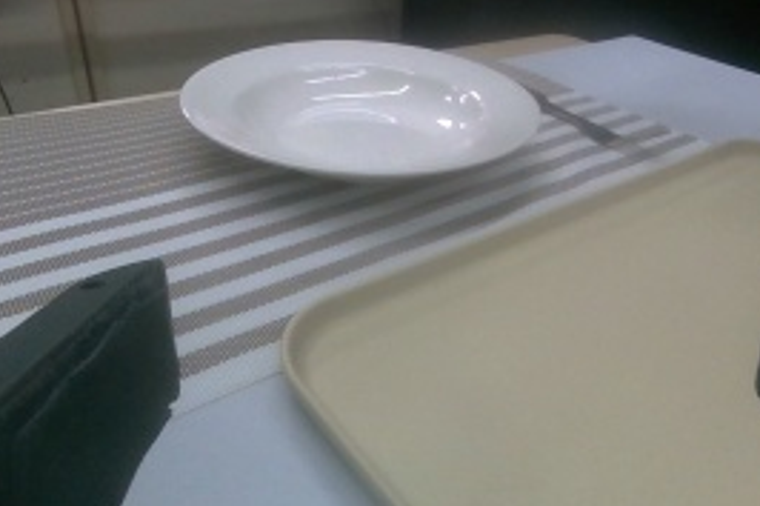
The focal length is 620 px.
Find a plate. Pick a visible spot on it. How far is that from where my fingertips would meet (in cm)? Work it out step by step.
Where the fingertips would meet: at (456, 284), depth ≈ 11.4 cm
Plate: at (352, 110), depth ≈ 42.6 cm
Forward = object depth - fingertip depth = 42.6 - 11.4 = 31.2 cm
Right of the fingertips ≈ -4.4 cm
Down from the fingertips ≈ -9.9 cm
Straight-line distance = √(forward² + right² + down²) = √(31.2² + (-4.4)² + (-9.9)²) = 33.0 cm
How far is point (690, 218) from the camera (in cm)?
34.2
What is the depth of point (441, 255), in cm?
27.7
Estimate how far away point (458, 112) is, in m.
0.414
